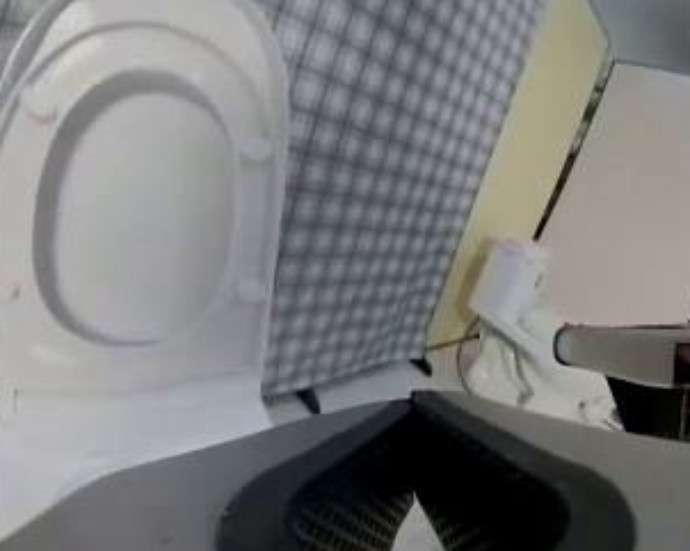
1. Need to know the nearer one: the point at (524, 104) or the point at (188, 330). Reply in plain English.
The closer one is the point at (188, 330).
2. How far is the point at (368, 211) from me, looking through this camera (cm)? Reply in plain English.
About 89.4 centimetres.
3. From the camera, how far is the point at (556, 142) (cm)? Reply in plain English.
I'd say 134.2 centimetres.
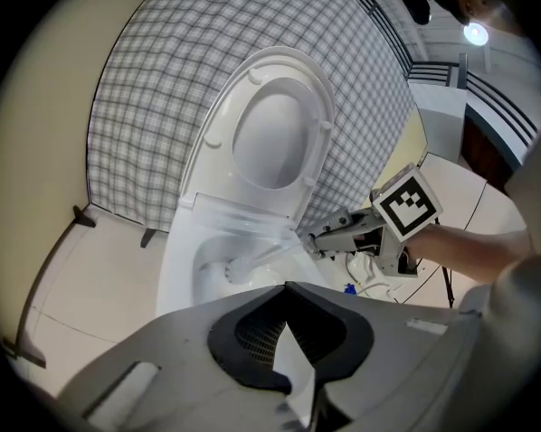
4. Need to know the nearer one: the point at (362, 152) or the point at (351, 321). Reply in plain English.
The closer one is the point at (351, 321).
5. How far is the point at (312, 104) from me, looking through this camera (cm)? Reply in plain English.
About 32.3 centimetres.
6. From the camera, how far is the point at (252, 321) (cm)? Reply in plain English.
I'd say 6.2 centimetres.
